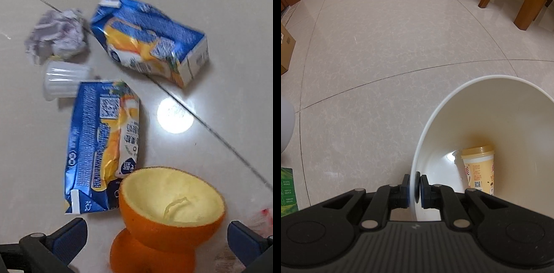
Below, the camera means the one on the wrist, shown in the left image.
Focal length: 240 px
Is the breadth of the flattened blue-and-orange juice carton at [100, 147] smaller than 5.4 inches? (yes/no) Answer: Yes
